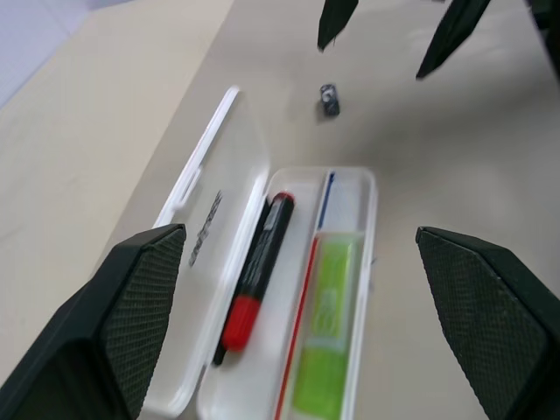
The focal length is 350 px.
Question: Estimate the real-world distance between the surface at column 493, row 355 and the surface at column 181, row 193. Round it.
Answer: Approx. 0.14 m

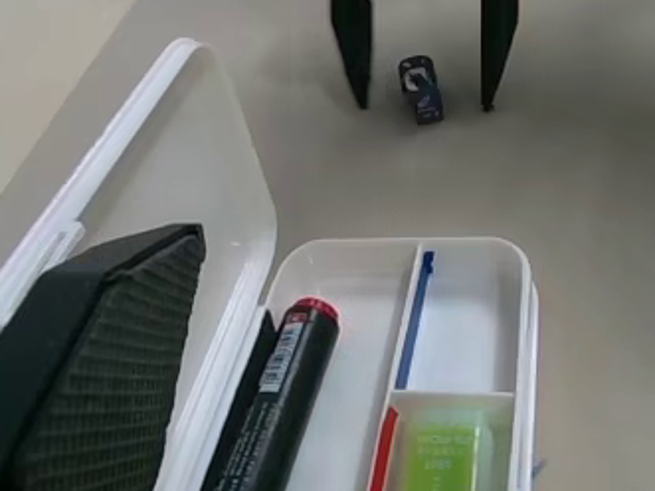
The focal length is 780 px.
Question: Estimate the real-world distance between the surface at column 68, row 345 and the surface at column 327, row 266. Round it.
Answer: Approx. 0.22 m

